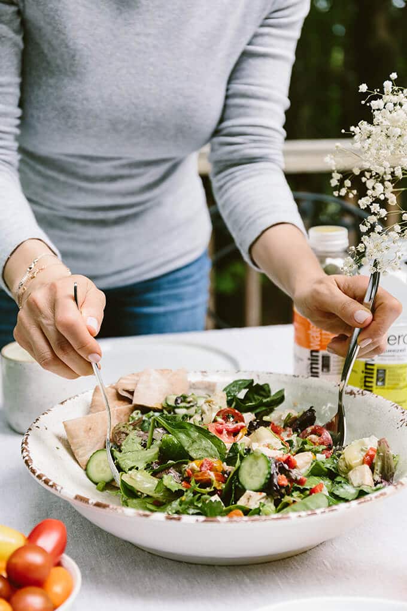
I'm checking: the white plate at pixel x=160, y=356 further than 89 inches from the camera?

No.

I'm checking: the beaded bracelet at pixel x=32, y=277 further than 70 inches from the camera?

No.

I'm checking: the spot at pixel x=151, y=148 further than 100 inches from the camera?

No.

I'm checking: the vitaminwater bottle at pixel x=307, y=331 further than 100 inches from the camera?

No.

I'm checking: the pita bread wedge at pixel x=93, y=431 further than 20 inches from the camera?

Yes.

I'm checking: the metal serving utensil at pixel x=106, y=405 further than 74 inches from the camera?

No.

